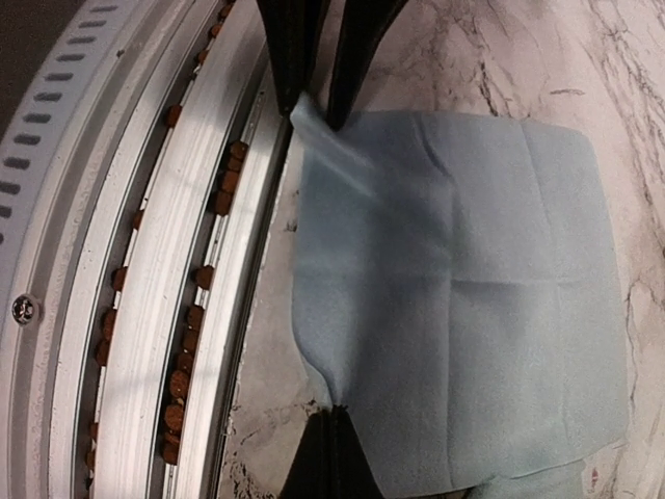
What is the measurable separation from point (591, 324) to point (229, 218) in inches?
5.49

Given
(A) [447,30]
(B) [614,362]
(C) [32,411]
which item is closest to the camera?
(C) [32,411]

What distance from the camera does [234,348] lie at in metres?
0.102

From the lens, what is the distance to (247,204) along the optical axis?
11.2 centimetres

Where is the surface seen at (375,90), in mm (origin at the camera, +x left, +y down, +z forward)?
(-19, -58, 124)

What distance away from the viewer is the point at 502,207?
0.117 meters

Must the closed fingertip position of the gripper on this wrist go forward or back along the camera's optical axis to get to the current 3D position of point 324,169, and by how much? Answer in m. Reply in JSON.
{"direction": "forward", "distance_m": 0.021}

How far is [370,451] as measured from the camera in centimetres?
9.6

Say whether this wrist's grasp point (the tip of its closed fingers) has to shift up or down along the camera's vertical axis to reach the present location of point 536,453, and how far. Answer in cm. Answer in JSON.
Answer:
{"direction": "down", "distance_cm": 2.2}

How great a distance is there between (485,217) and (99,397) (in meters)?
0.146

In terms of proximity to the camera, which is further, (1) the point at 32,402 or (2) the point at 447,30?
(2) the point at 447,30

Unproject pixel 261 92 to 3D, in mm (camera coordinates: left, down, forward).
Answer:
(23, -58, 124)

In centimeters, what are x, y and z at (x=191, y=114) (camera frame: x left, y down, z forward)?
(4.8, -4.8, 11.9)

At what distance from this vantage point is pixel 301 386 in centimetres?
9.9

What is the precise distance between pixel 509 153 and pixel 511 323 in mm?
65

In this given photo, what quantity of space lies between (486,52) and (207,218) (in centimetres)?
14.0

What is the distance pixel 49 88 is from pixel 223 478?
169 mm

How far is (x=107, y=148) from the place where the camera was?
0.366ft

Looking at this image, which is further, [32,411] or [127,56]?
[127,56]

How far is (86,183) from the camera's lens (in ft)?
0.354

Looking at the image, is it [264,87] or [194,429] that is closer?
[194,429]

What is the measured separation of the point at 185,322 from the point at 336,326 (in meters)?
0.047

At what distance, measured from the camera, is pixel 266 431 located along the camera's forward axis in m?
0.094

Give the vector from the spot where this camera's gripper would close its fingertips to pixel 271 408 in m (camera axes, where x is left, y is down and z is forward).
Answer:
(0.016, -0.005, 0.003)

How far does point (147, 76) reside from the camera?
12.0 centimetres

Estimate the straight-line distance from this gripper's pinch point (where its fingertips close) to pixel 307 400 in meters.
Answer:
0.010

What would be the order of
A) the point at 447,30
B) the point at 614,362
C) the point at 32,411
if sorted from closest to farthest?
the point at 32,411 < the point at 614,362 < the point at 447,30
